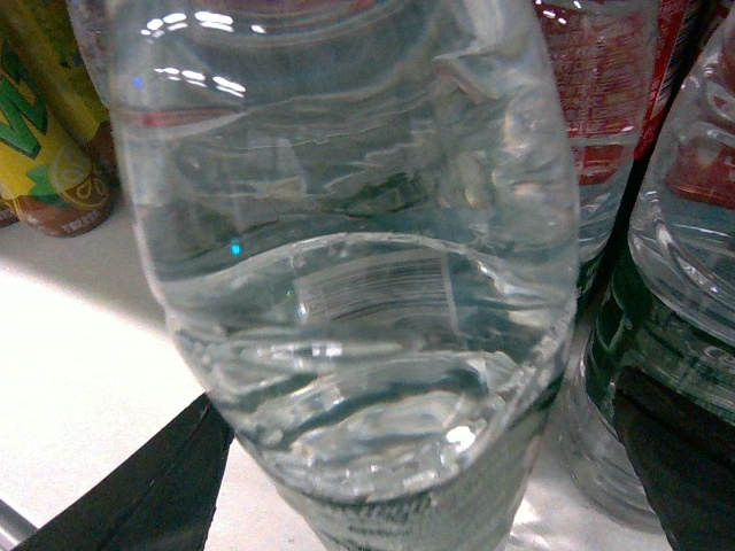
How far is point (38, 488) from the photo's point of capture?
210 mm

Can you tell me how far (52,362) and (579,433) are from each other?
276 mm

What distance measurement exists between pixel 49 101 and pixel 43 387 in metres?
0.195

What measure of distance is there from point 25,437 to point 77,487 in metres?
0.047

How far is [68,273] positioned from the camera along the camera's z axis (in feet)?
1.028

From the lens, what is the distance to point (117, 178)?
36.5 cm

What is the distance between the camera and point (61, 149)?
31.6 cm

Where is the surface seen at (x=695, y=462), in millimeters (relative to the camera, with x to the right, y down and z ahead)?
(54, 30, 77)

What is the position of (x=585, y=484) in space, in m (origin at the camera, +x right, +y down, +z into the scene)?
(0.080, 0.076, 0.174)

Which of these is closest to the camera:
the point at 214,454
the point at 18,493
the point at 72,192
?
the point at 214,454

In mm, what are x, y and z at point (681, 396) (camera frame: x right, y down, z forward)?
(57, 21, 85)

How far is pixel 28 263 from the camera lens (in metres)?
0.327

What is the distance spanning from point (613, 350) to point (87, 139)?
1.219 ft

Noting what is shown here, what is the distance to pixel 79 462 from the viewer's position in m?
0.216

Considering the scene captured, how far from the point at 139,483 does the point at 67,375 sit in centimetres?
23.0

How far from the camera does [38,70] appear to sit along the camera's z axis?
29.9 cm

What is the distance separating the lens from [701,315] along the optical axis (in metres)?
0.095

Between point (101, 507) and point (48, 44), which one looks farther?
point (48, 44)

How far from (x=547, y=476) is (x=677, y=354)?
0.098m

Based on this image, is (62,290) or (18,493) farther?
(62,290)

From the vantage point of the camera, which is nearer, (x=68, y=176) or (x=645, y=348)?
(x=645, y=348)

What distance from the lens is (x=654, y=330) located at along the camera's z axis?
10.6cm

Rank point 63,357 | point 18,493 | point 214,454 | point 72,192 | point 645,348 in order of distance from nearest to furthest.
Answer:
point 214,454
point 645,348
point 18,493
point 63,357
point 72,192
